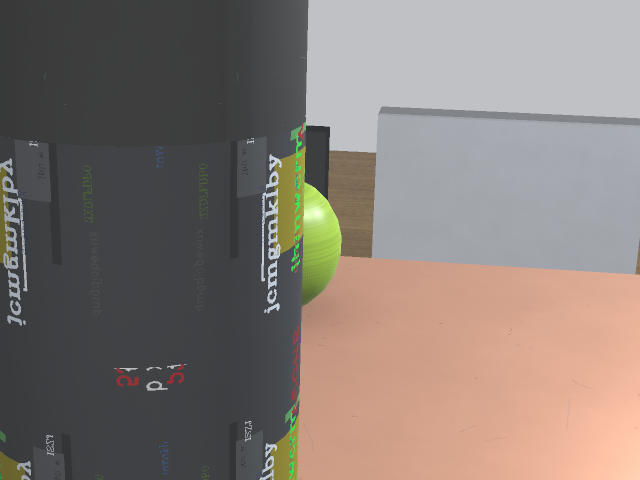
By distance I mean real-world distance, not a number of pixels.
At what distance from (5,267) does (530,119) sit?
2271 millimetres

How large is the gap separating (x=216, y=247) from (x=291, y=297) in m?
0.035

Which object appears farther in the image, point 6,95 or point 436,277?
point 436,277

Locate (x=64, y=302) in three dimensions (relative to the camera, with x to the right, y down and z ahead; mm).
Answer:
(-59, 15, 233)

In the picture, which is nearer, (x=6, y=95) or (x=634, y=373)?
(x=6, y=95)

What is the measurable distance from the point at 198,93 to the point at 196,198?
2.4 cm

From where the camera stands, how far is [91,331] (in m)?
0.234

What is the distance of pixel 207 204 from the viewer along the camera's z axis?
23.2cm

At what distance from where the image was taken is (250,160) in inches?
9.29

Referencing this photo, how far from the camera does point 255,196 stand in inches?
9.44

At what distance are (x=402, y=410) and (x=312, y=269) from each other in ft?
0.361

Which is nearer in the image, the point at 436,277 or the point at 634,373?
the point at 634,373

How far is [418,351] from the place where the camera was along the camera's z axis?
51.4 cm

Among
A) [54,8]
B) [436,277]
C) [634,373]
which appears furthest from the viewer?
[436,277]

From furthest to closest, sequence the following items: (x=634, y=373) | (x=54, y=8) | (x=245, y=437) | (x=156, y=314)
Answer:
(x=634, y=373) → (x=245, y=437) → (x=156, y=314) → (x=54, y=8)

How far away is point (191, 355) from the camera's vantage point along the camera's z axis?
0.240 meters

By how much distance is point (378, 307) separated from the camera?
22.61 inches

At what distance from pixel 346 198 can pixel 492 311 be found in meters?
3.515

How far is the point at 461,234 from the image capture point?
2496 millimetres

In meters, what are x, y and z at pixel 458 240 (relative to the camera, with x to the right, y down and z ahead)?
(0.345, 0.001, 2.502)

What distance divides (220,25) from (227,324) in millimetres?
71

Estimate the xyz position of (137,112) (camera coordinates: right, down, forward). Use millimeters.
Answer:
(-40, -28, 220)

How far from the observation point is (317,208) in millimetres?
536
